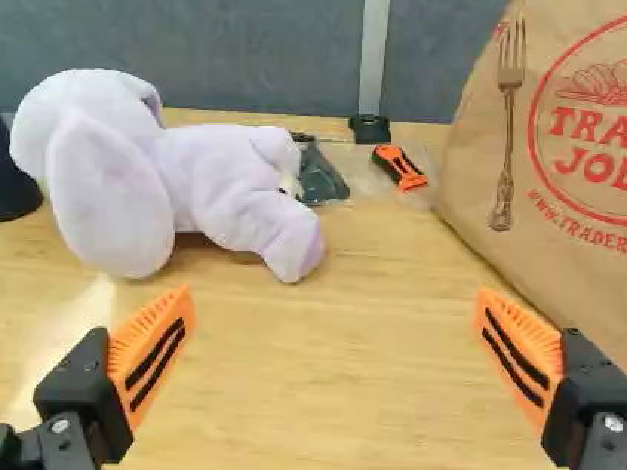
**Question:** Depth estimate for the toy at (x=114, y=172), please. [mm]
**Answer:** Roughly 308 mm.

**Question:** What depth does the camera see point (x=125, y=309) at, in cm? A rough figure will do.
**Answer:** Estimated at 37 cm.

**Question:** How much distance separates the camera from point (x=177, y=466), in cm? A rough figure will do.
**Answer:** About 25 cm from the camera.

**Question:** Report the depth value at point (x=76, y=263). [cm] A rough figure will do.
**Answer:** About 43 cm.

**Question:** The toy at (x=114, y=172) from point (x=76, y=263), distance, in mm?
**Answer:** roughly 180 mm

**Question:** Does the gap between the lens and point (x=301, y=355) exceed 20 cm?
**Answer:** yes

